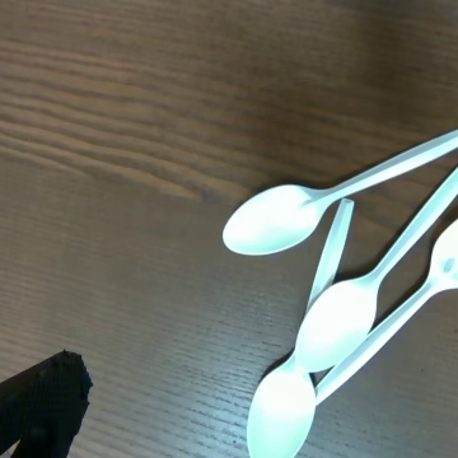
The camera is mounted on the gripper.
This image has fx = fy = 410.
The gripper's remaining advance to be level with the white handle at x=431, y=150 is 179 millimeters.
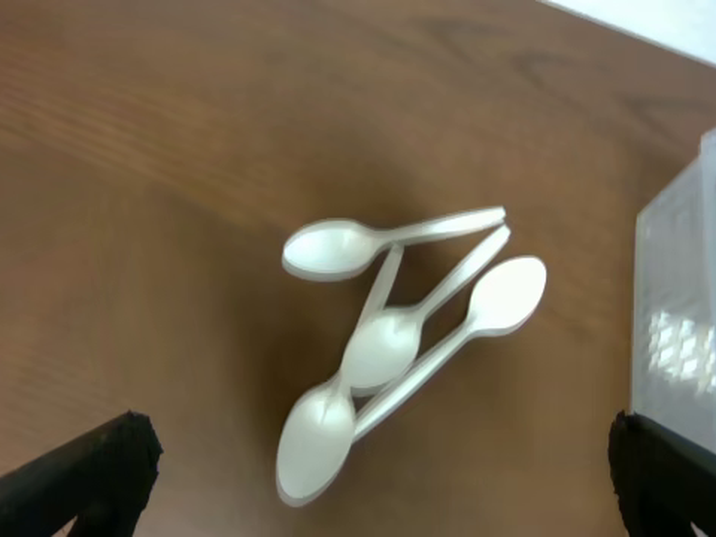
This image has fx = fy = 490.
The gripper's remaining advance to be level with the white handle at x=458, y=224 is 260 millimeters.
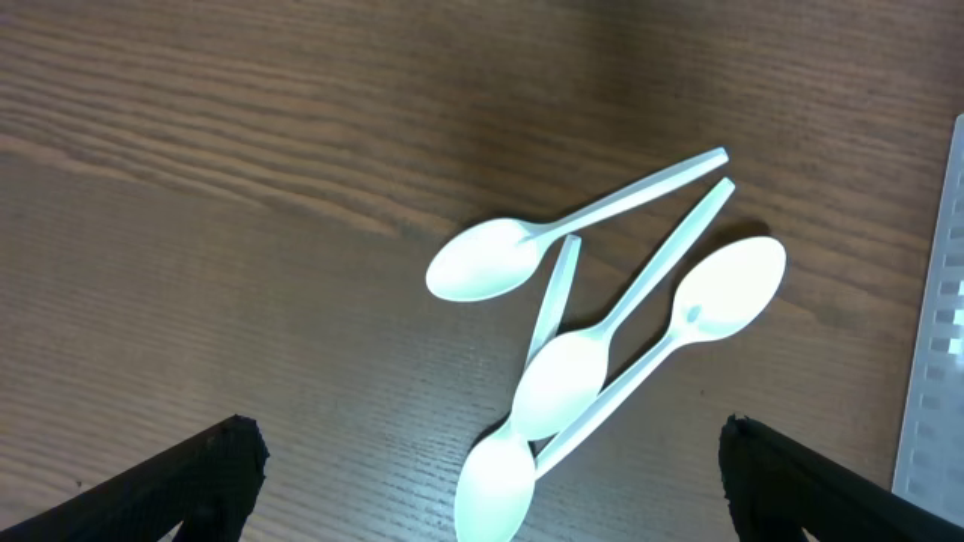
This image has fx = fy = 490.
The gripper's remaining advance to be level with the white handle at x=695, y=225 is 166 millimeters.
